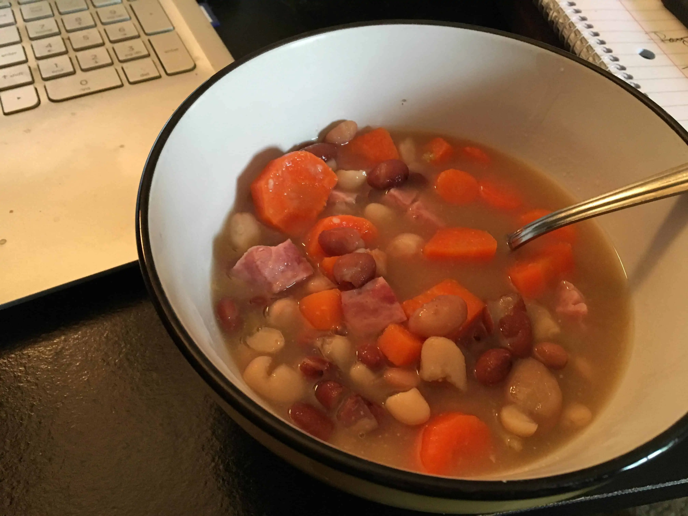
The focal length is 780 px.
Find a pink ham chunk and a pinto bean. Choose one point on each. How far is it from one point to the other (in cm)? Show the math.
Pink ham chunk: at (272, 267), depth ≈ 23.8 cm
Pinto bean: at (439, 316), depth ≈ 22.4 cm
Offset across the image ≈ 5.1 cm
Depth offset = 23.8 - 22.4 = 1.4 cm
Total distance = √(offset across the image² + depth offset²) = √(5.1² + 1.4²) = 5.3 cm
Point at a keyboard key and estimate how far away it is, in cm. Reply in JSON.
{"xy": [82, 84], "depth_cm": 28.5}
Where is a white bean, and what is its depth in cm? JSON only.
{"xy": [274, 381], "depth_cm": 21.4}
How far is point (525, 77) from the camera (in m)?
0.265
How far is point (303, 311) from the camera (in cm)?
23.5
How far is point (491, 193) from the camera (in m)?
0.274
